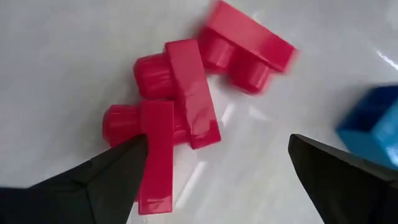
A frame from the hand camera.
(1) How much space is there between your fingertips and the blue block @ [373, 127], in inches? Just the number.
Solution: 4.9
